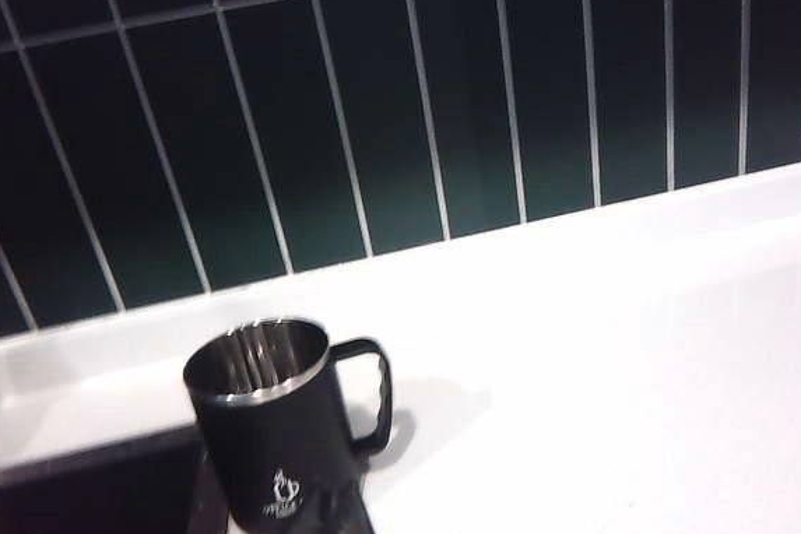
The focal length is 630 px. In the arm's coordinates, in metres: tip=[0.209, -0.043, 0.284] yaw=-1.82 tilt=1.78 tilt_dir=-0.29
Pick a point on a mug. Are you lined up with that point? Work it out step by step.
Mug: at (273, 408)
Going straight down, the gripper lands: below the image
Gap right in the image ≈ -0.081 m
Gap up in the image ≈ 0.208 m
Image right, in the arm's axes = (cos(yaw), sin(yaw)) = (cos(-1.82), sin(-1.82)) = (-0.247, -0.969)
Image up, in the arm's axes = (-sin(yaw), cos(yaw)) = (0.969, -0.247)
Move = gap right * image right + gap up * image up = -0.081 * (-0.247, -0.969) + 0.208 * (0.969, -0.247) = (0.222, 0.027) m
Target = tip + move = (0.209, -0.043) + (0.222, 0.027) = (0.431, -0.016) m
Distance to move = sqrt(0.222^2 + 0.027^2) = 0.224 m
Lined up (within 0.02 m)? 0.224 >= 0.02, so no
